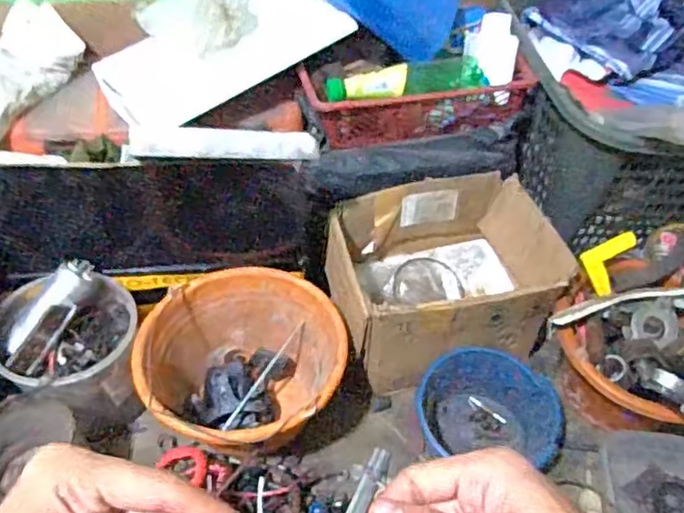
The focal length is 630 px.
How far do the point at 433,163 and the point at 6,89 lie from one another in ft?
1.928

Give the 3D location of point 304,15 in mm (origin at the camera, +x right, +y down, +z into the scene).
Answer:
(-53, -348, 940)

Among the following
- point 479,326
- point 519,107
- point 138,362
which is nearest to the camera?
point 138,362

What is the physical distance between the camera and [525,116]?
95.1cm

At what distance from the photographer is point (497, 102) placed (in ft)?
3.108

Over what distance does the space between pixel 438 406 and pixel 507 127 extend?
0.430 m

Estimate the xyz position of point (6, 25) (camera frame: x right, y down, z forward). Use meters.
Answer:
(-0.461, -0.316, 0.909)

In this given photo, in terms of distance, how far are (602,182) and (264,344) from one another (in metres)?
0.548

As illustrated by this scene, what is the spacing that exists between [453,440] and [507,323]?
0.194 m

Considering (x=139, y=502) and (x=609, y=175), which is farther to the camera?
(x=609, y=175)

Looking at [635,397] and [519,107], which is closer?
[635,397]

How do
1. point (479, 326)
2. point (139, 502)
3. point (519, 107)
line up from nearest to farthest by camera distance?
point (139, 502)
point (479, 326)
point (519, 107)

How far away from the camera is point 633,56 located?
980mm

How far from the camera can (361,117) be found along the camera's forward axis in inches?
37.15

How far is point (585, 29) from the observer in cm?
102.1

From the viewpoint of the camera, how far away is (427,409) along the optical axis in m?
0.892

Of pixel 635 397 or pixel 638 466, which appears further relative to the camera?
pixel 638 466

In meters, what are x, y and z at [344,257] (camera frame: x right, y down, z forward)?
(0.004, 0.002, 0.831)

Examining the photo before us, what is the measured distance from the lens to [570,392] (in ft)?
3.034

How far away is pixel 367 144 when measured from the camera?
0.945 meters

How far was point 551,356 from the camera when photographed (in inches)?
39.14

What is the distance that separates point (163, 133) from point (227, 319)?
29.3 centimetres

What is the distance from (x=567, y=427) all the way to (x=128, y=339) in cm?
64.0
